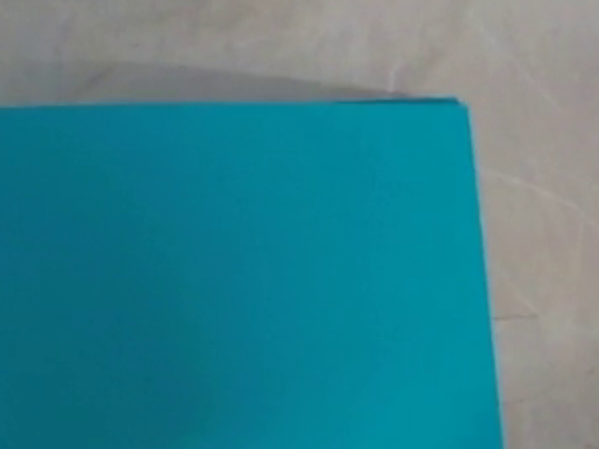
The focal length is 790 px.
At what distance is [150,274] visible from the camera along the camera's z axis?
0.380 ft

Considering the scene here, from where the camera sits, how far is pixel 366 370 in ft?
0.447

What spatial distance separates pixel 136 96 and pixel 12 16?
1.9 centimetres

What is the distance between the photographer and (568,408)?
16.9 centimetres

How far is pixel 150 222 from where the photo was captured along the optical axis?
116mm

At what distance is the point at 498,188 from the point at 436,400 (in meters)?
0.045

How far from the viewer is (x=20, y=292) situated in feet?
0.352

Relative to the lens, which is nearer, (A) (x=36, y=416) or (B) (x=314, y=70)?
(A) (x=36, y=416)

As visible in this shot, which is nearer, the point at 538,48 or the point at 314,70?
the point at 314,70

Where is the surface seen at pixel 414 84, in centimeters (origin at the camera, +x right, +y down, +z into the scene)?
(2.2, -2.6, 14.7)

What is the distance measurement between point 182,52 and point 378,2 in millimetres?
40

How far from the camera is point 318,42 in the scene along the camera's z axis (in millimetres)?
136

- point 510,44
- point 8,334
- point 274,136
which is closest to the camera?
point 8,334

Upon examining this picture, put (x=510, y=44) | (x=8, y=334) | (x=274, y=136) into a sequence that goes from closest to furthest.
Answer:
1. (x=8, y=334)
2. (x=274, y=136)
3. (x=510, y=44)

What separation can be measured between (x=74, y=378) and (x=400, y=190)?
64mm

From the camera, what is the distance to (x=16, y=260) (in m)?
0.107

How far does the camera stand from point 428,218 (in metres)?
0.144

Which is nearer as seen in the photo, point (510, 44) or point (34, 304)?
point (34, 304)

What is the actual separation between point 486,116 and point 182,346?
3.08 inches

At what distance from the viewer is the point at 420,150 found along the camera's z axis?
14.3cm

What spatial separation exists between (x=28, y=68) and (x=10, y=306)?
1.27 inches

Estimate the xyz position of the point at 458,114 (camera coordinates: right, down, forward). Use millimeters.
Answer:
(30, -21, 148)

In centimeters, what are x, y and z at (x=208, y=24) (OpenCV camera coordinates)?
(-1.4, -3.1, 12.5)
